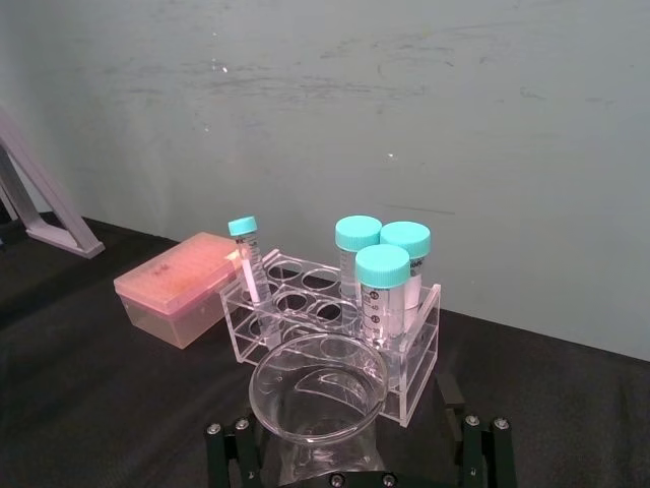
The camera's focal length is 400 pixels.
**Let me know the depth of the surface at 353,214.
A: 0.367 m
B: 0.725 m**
B: 0.725 m

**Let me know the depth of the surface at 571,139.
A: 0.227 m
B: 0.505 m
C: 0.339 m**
B: 0.505 m

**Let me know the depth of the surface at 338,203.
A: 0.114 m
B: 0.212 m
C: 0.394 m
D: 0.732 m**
D: 0.732 m

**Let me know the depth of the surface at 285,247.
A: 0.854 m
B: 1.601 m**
A: 0.854 m

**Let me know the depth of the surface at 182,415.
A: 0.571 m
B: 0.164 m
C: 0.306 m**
C: 0.306 m

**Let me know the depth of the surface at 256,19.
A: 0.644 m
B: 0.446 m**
A: 0.644 m

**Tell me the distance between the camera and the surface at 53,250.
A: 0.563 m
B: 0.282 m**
A: 0.563 m

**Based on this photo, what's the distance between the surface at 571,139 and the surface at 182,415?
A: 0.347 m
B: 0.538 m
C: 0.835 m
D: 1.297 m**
B: 0.538 m

